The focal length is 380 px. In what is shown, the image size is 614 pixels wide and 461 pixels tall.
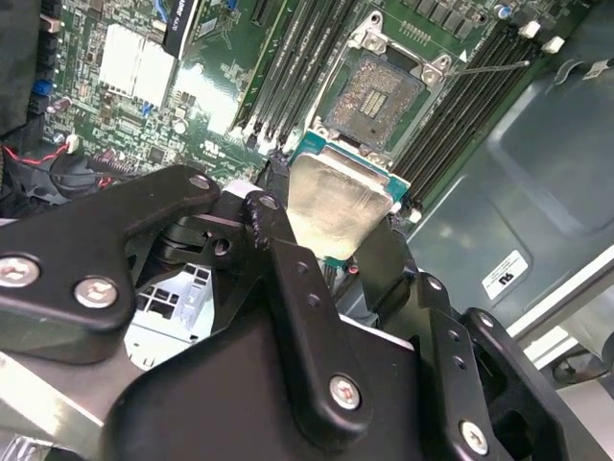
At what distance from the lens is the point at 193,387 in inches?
2.26

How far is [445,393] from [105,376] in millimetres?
61

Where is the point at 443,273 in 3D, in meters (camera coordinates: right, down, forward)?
(0.101, 0.032, 0.278)

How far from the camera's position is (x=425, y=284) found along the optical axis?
0.117 meters

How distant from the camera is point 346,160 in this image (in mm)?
139

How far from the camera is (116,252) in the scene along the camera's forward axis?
69 mm

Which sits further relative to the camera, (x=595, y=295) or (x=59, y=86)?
(x=59, y=86)

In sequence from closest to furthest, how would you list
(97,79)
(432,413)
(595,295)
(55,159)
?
(432,413) → (595,295) → (97,79) → (55,159)

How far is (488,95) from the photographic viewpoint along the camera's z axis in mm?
269

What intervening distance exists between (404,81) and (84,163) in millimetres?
257

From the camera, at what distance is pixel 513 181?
24.8 centimetres

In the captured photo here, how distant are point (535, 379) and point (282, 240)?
2.87 inches

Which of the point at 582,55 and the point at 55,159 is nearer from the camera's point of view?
the point at 582,55

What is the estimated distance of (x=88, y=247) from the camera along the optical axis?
6.7cm

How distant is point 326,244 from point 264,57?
13.9 centimetres

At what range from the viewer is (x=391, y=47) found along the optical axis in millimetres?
252

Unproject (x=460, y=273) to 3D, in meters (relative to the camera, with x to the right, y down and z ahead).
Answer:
(0.107, 0.030, 0.260)
